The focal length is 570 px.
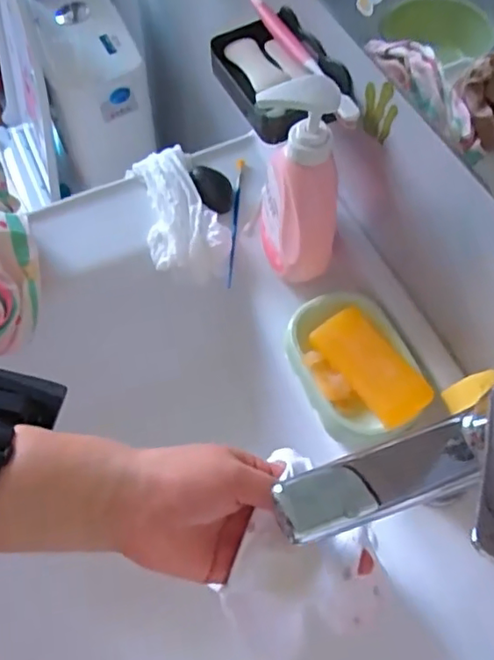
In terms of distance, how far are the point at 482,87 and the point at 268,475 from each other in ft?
1.63

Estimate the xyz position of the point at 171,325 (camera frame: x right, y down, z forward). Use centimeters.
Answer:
(-8.2, -0.6, 61.0)

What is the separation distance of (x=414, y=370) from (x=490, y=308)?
0.251 ft

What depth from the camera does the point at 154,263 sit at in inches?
23.35

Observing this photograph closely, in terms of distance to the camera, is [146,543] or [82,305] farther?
[82,305]

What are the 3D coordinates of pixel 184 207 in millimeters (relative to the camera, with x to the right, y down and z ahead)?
(-66, -128, 586)

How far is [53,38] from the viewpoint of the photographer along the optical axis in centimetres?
88.0

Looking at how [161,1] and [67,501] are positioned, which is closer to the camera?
[67,501]

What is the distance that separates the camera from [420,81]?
60.9cm

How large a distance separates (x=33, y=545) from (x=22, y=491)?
0.123ft

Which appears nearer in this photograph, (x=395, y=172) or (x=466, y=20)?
(x=395, y=172)

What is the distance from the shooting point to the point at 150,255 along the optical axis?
1.946 feet

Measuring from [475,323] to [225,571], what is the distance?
27.8cm

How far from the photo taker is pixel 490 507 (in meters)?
0.31

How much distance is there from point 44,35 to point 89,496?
819mm

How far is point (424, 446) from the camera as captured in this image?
39.7cm

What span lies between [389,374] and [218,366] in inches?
7.81

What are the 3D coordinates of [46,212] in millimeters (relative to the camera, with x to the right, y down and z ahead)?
(-225, -131, 608)

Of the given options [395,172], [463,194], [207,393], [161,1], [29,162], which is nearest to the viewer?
[463,194]

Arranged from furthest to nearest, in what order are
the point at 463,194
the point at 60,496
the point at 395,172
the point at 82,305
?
the point at 82,305 → the point at 395,172 → the point at 463,194 → the point at 60,496

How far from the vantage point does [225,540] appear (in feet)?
1.27

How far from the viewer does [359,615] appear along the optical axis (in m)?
0.52

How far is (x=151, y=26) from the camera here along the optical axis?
3.155 ft
